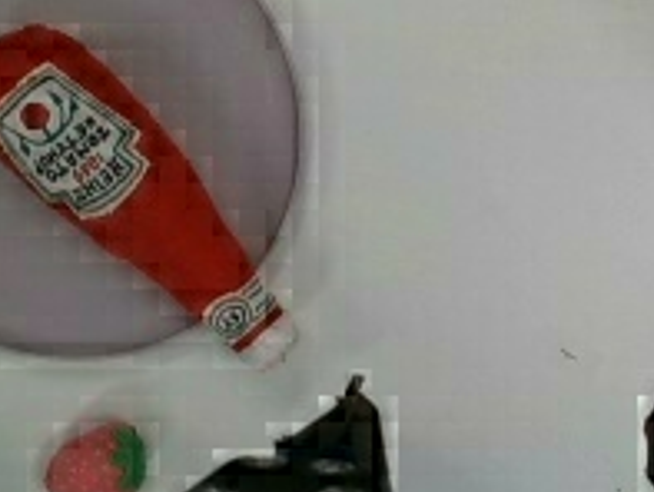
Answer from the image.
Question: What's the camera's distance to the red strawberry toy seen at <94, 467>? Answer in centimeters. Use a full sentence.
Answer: From where the picture was taken, the red strawberry toy seen at <94, 467> is about 52.3 cm away.

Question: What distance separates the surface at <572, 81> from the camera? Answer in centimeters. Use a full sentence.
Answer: From the lens, the surface at <572, 81> is about 55.3 cm away.

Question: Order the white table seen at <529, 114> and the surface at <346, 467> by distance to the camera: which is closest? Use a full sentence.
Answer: Between the white table seen at <529, 114> and the surface at <346, 467>, the one closer to the camera is the surface at <346, 467>.

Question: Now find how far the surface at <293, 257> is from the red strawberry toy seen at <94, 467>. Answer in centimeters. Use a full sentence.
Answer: The real-world distance between the red strawberry toy seen at <94, 467> and the surface at <293, 257> is approximately 14.9 cm.

